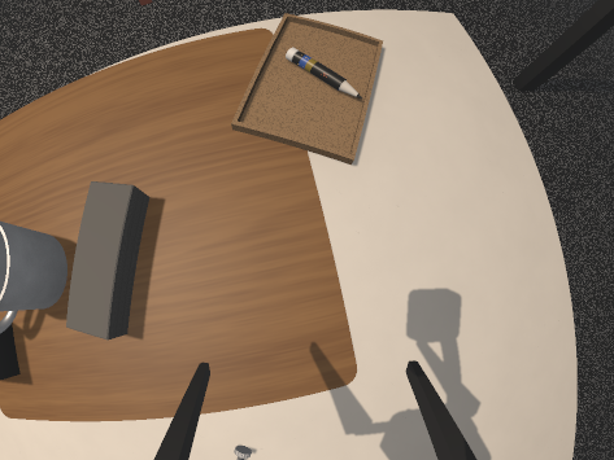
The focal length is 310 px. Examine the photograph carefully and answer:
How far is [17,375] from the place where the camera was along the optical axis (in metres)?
0.192

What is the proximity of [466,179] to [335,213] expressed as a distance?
0.141 metres

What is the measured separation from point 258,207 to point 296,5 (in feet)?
3.918

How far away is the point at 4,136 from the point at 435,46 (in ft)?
1.737

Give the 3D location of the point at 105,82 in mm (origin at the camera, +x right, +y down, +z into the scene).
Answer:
(-211, -164, 261)

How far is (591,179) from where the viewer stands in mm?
1079

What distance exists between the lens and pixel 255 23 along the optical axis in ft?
0.952

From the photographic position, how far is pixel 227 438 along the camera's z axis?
0.216 meters

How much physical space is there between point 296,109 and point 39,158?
0.899 ft

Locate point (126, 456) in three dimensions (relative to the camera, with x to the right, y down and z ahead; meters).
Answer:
(-0.164, 0.209, 0.199)

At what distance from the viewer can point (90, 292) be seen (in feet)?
0.628

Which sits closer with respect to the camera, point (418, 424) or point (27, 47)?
point (418, 424)

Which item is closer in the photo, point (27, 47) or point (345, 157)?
point (345, 157)

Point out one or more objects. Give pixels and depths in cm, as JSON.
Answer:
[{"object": "block", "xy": [107, 259], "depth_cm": 19.7}, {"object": "marker", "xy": [321, 71], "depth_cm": 26.6}, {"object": "mug", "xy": [25, 271], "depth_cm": 16.6}, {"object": "tray", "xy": [305, 97], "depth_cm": 27.3}]

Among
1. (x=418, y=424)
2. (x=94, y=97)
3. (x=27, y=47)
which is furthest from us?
(x=27, y=47)

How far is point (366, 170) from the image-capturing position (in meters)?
0.269

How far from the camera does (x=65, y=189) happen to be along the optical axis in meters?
0.237

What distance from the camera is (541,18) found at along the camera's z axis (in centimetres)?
129.3
